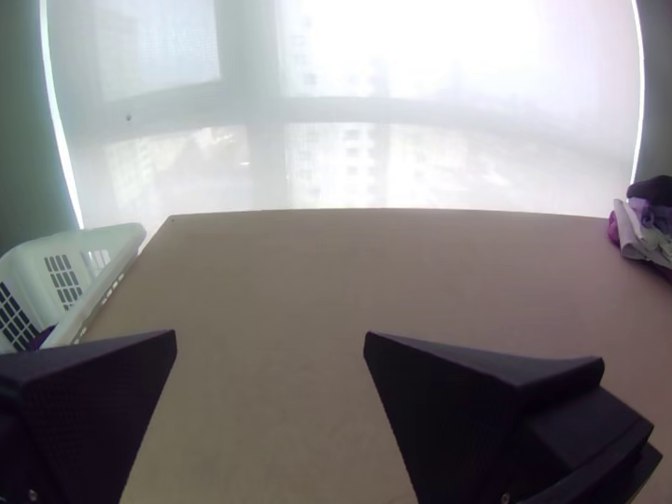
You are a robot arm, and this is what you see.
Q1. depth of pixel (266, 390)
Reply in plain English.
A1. The distance from the camera to pixel (266, 390) is 25.1 centimeters.

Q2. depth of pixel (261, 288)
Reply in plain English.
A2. The distance from the camera to pixel (261, 288) is 37.4 centimeters.

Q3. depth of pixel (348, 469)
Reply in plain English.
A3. The distance from the camera to pixel (348, 469) is 19.3 centimeters.

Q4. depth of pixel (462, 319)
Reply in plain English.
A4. The distance from the camera to pixel (462, 319) is 33.8 centimeters.

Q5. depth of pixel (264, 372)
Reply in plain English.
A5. The distance from the camera to pixel (264, 372) is 26.7 centimeters.

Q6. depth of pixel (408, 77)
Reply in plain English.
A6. The distance from the camera to pixel (408, 77) is 63.6 centimeters.

